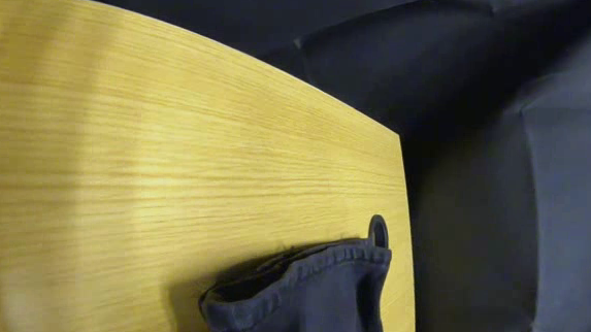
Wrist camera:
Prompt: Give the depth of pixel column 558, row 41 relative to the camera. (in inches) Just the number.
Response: 12.7

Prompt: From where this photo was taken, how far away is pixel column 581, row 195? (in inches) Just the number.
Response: 11.8

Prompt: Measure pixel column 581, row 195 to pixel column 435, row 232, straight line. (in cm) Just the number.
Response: 21.0

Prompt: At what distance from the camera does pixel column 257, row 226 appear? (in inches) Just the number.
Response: 7.1

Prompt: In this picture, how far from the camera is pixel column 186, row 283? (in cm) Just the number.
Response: 13.3

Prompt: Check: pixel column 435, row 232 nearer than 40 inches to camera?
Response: yes

